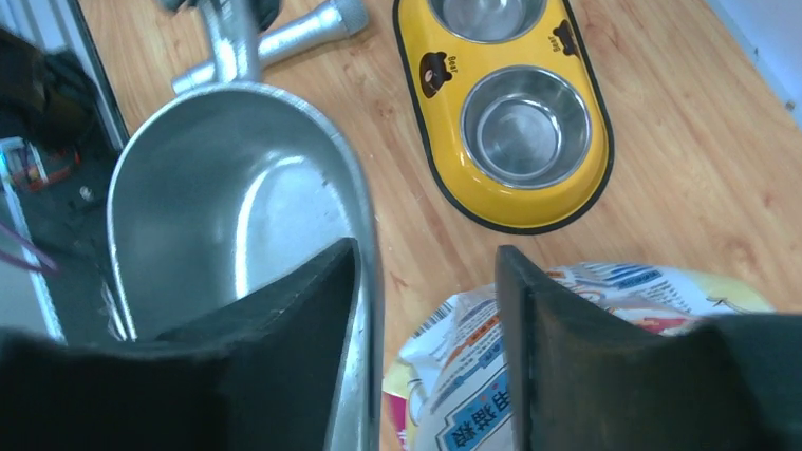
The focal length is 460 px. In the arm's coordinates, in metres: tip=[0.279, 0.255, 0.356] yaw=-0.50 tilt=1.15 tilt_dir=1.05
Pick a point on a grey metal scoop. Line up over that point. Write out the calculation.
Grey metal scoop: at (238, 191)
Spot straight below the gripper: (427, 299)
Offset right in the image ≈ -0.063 m
Offset up in the image ≈ 0.019 m
Image right, in the arm's axes = (cos(yaw), sin(yaw)) = (cos(-0.50), sin(-0.50)) = (0.878, -0.479)
Image up, in the arm's axes = (-sin(yaw), cos(yaw)) = (0.479, 0.878)
Move = offset right * image right + offset up * image up = -0.063 * (0.878, -0.479) + 0.019 * (0.479, 0.878) = (-0.046, 0.047) m
New position = tip + move = (0.279, 0.255) + (-0.046, 0.047) = (0.233, 0.302) m
Distance to move = sqrt((-0.046)^2 + 0.047^2) = 0.066 m
Already lined up (within 0.02 m)? 0.066 >= 0.02, so no
